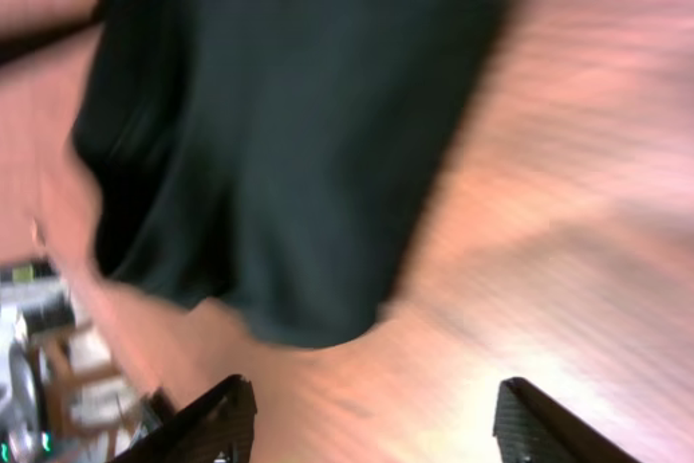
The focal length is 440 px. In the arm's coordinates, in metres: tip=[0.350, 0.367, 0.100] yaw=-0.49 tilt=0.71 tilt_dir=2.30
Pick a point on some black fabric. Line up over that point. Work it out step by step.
Black fabric: pixel (272, 109)
Going straight down, the gripper lands at: (540, 284)
Gap right in the picture ~ -0.076 m
Gap up in the picture ~ 0.067 m
Picture right, in the arm's axes = (cos(yaw), sin(yaw)) = (cos(-0.49), sin(-0.49)) = (0.882, -0.471)
Picture up, in the arm's axes = (-sin(yaw), cos(yaw)) = (0.471, 0.882)
Move = gap right * picture right + gap up * picture up = -0.076 * (0.882, -0.471) + 0.067 * (0.471, 0.882) = (-0.035, 0.095) m
Target = tip + move = (0.350, 0.367) + (-0.035, 0.095) = (0.315, 0.462) m
Distance to move = sqrt((-0.035)**2 + 0.095**2) = 0.101 m
Lined up before moving (within 0.02 m)? 0.101 >= 0.02, so no
